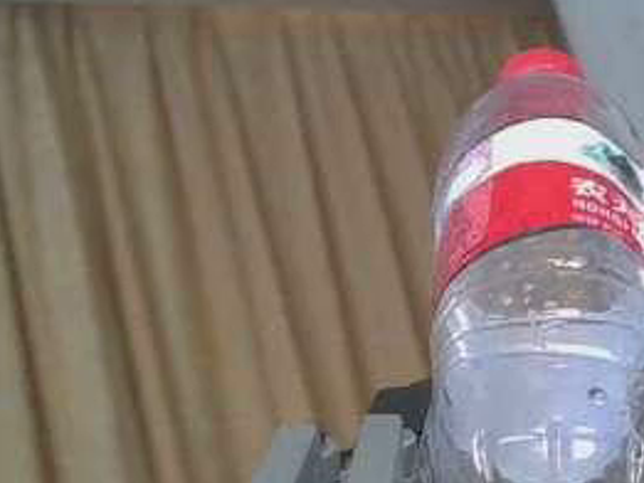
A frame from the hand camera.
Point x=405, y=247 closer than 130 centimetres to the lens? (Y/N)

N

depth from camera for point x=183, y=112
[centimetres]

264.4 centimetres

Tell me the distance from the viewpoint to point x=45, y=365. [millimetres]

2241 millimetres

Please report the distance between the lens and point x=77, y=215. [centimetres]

239.0 centimetres

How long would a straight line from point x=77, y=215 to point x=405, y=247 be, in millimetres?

894 millimetres

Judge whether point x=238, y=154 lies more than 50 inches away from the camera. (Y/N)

Y

